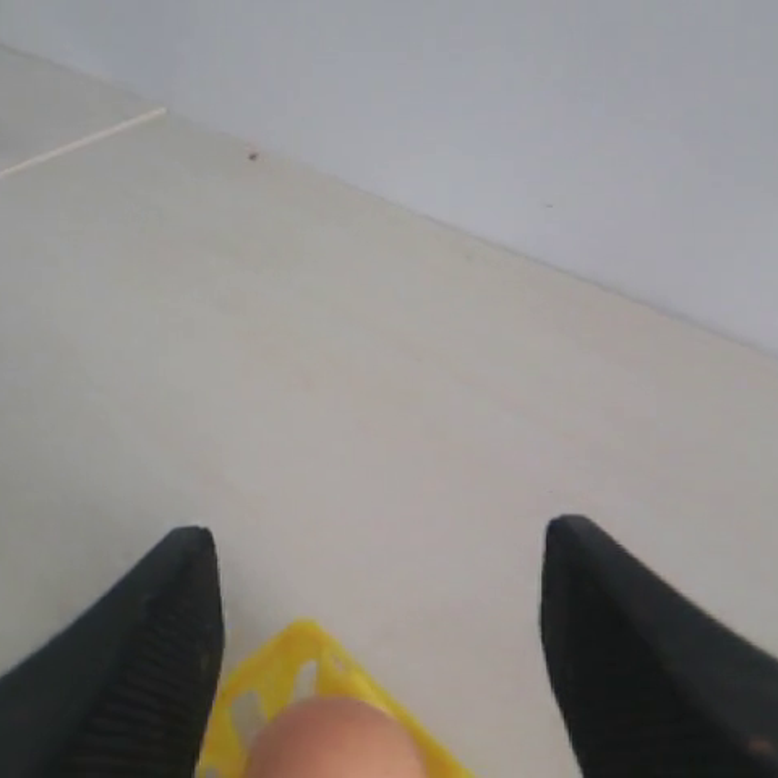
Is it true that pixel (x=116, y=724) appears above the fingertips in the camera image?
no

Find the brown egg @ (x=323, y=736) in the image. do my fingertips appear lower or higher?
higher

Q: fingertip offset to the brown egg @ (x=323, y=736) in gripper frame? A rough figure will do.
left by 1 cm, down by 7 cm, forward by 4 cm

